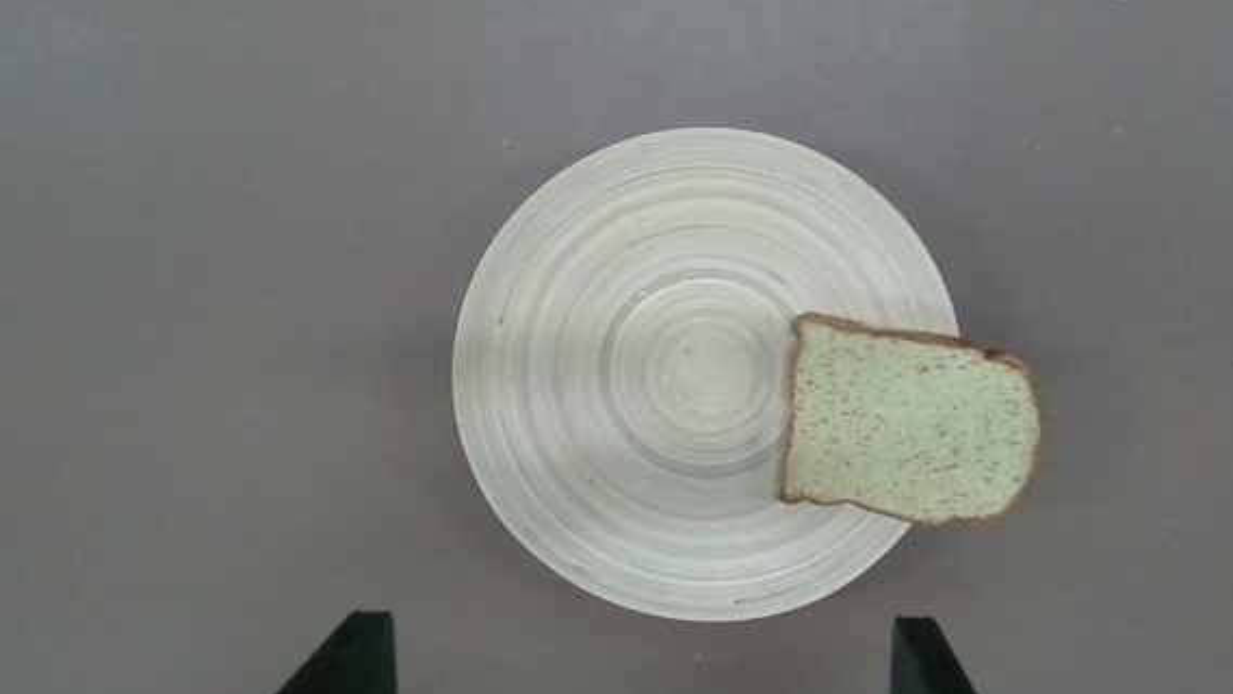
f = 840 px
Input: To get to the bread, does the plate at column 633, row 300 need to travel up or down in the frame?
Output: down
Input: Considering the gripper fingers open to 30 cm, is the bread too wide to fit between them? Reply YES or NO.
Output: NO
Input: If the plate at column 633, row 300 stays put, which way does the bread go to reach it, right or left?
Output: left
